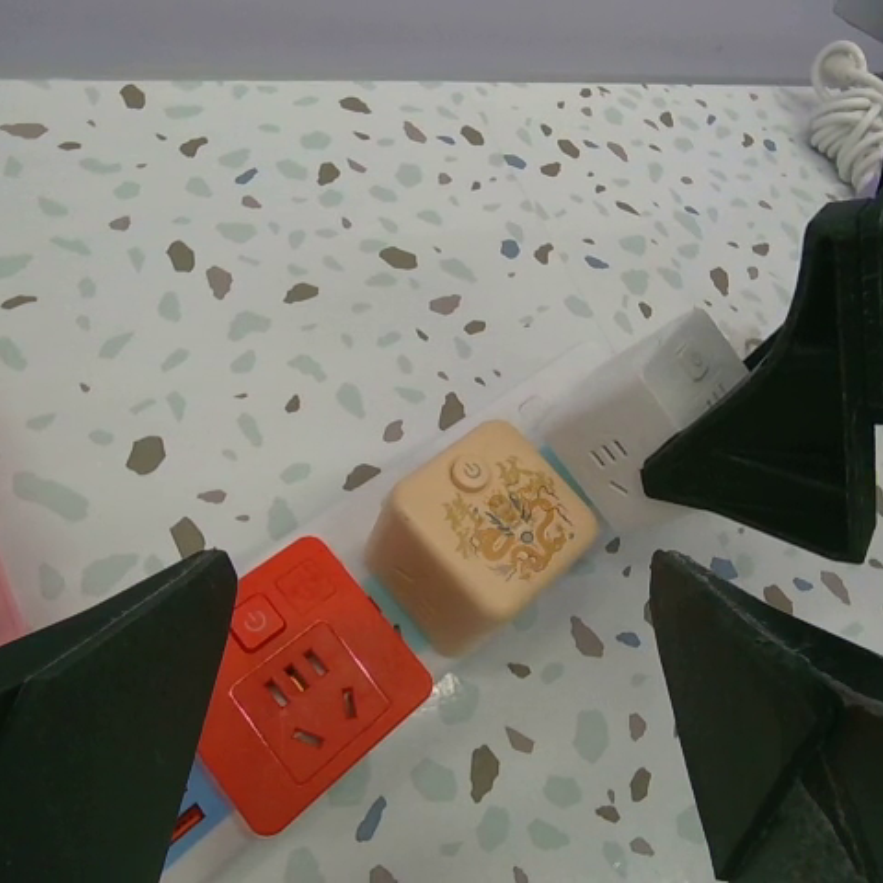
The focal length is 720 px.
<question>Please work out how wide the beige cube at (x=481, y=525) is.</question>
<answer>2.9 in</answer>
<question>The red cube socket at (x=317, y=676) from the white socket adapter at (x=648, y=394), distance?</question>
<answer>5.6 in</answer>
